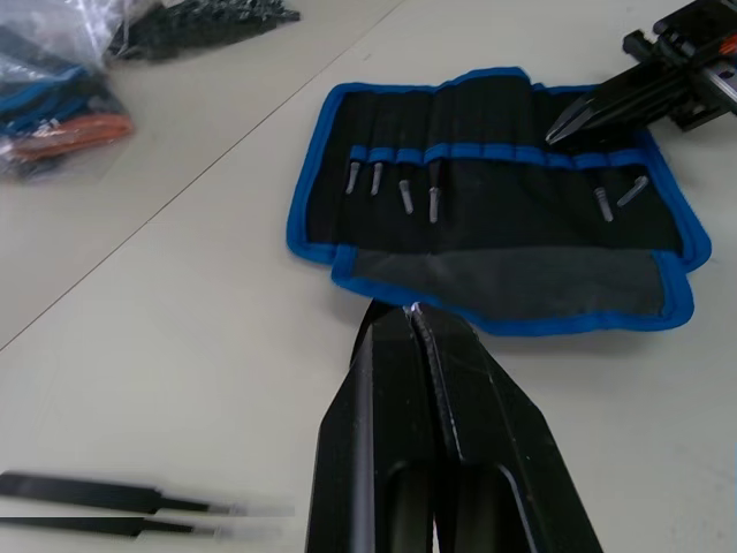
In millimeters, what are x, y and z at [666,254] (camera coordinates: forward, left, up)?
(211, -140, 9)

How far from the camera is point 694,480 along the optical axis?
0.532 feet

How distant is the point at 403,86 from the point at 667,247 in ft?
0.650

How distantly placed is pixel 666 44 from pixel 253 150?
0.801 feet

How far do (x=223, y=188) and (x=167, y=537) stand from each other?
190mm

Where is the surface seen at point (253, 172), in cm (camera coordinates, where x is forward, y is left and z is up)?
(28.6, 7.3, 6.4)

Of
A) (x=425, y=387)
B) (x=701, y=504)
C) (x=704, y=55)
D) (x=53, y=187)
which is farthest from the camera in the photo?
(x=53, y=187)

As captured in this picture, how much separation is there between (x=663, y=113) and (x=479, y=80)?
11.3 centimetres

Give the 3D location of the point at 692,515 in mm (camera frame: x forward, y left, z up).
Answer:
(156, -113, -85)

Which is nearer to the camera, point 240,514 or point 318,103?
point 240,514

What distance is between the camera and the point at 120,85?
36.6cm

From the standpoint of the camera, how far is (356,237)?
0.240 meters

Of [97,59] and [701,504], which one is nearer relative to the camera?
[701,504]

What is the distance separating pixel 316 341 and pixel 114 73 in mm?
322

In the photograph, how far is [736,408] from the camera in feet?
0.567

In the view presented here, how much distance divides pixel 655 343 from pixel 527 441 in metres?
0.166

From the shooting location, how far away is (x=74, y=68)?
308 millimetres

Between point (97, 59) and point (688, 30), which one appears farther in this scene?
point (97, 59)

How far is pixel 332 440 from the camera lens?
2.43 inches

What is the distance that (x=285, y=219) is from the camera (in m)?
0.256

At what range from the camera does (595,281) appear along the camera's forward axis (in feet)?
0.666

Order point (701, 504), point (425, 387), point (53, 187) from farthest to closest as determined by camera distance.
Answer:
1. point (53, 187)
2. point (701, 504)
3. point (425, 387)

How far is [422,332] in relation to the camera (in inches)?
3.08
